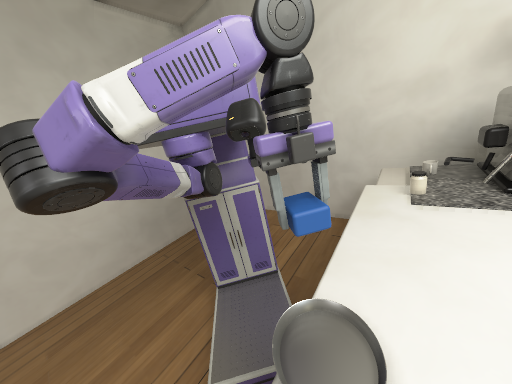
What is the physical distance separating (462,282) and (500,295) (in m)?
0.065

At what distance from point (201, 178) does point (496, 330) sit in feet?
2.628

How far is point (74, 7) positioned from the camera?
181.7 cm

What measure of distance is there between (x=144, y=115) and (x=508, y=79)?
220.0 centimetres

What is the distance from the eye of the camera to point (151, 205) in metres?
2.441

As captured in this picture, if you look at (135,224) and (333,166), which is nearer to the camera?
(333,166)

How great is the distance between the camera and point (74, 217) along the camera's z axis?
1871 millimetres

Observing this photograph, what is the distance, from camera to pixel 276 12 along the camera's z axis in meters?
0.194

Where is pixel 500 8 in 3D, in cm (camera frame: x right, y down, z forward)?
(154.2, -115.8, 114.8)

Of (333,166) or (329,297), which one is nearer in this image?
(329,297)

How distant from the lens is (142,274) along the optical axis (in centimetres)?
210.4

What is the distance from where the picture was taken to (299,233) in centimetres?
27.3

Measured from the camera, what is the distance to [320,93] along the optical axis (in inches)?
75.79

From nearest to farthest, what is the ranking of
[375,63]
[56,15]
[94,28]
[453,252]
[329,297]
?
[329,297], [453,252], [375,63], [56,15], [94,28]

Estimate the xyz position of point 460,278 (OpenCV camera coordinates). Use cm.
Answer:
(59.7, 25.2, 53.1)

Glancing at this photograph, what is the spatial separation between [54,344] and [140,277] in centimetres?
72.1

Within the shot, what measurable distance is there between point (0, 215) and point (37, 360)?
3.915 feet

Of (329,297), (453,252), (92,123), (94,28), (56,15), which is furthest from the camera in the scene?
(94,28)

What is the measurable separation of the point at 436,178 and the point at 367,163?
2.632 ft

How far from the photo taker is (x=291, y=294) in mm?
1445

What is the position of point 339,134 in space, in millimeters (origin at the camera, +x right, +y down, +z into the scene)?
(902, -621, 1965)

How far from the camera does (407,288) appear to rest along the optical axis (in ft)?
1.762

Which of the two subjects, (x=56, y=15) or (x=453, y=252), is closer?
(x=453, y=252)
